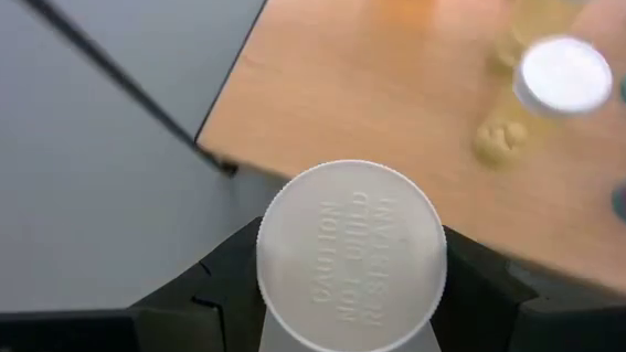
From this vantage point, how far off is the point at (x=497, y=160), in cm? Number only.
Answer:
16.9
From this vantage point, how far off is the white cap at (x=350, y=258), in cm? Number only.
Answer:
8.5
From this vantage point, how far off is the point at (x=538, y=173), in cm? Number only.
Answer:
16.7
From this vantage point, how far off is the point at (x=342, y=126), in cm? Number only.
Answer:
18.5
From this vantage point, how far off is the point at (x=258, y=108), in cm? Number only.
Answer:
19.3
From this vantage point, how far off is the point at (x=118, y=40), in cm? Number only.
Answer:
27.4
